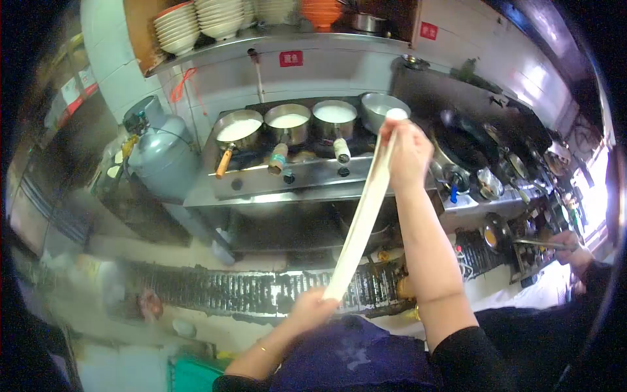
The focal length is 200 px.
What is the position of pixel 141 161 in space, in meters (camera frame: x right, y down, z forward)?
(-0.832, -0.172, 0.699)

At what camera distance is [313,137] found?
0.791m

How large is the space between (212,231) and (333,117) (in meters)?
0.987

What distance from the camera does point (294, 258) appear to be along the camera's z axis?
4.444ft

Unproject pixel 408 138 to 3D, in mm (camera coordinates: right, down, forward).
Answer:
(142, -88, 271)

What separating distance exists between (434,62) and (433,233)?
123.0cm

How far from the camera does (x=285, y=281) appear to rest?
1.318 m

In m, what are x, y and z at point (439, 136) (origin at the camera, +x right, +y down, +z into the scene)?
(0.715, -0.344, 0.951)

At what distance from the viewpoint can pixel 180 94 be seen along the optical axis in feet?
3.139

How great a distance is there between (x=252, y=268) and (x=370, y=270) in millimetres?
855

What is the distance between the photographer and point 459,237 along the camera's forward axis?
139.5 centimetres

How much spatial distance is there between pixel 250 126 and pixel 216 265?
1.060m

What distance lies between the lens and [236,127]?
76.0 centimetres

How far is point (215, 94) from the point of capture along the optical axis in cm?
112.3

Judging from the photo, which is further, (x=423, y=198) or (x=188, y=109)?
(x=188, y=109)

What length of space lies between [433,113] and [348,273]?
1.102 meters

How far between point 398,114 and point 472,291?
4.848 ft

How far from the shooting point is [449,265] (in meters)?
0.264

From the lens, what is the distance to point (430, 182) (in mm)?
910
